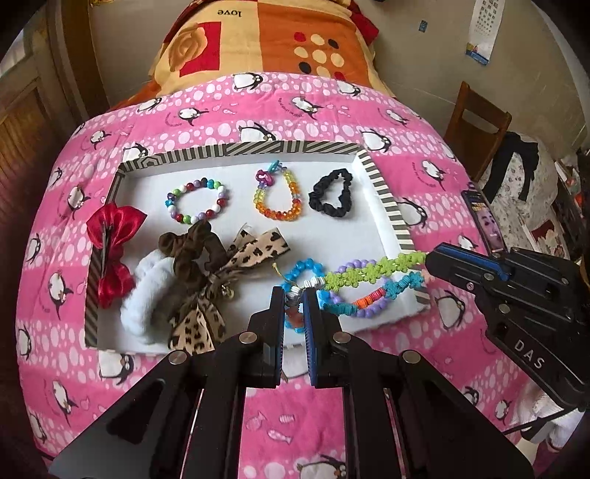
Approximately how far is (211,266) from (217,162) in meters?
0.148

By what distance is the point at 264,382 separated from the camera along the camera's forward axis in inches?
2.68

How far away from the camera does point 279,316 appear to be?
0.313ft

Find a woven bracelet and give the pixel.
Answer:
(372, 273)

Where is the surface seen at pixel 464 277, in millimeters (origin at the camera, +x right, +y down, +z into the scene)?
(102, 21, 105)

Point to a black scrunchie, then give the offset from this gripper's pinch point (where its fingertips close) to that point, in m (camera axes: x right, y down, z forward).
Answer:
(332, 194), offset (0.050, -0.093, 0.145)

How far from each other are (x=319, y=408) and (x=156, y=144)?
15.42 inches

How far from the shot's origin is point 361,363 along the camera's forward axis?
66mm

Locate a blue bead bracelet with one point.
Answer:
(305, 266)

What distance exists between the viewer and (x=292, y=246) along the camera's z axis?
23.5 cm

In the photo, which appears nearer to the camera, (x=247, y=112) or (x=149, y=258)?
(x=149, y=258)

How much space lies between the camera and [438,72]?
0.545 meters

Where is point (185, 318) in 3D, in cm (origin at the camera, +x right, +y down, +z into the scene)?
(-8.5, 6.2, 16.1)

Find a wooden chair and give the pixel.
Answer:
(476, 129)

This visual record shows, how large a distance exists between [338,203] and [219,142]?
186 mm

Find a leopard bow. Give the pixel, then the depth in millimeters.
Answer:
[254, 250], 199 millimeters

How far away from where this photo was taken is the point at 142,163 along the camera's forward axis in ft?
0.766

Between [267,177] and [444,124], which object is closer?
[267,177]

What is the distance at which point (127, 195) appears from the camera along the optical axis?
0.233 m

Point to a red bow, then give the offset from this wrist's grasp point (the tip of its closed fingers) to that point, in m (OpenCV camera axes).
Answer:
(113,235), offset (-0.165, -0.040, 0.033)

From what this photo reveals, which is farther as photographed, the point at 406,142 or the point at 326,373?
the point at 406,142

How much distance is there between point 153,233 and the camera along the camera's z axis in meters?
0.220

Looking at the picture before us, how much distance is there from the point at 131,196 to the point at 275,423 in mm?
301
